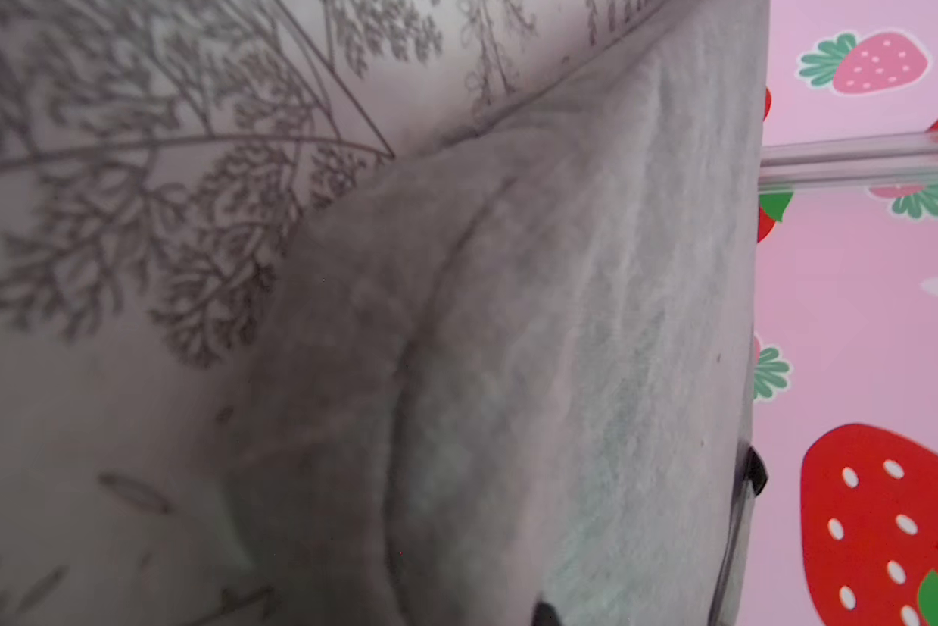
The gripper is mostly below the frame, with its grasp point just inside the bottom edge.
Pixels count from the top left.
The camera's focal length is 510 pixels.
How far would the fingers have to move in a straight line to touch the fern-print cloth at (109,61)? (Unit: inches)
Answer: 3.8 inches
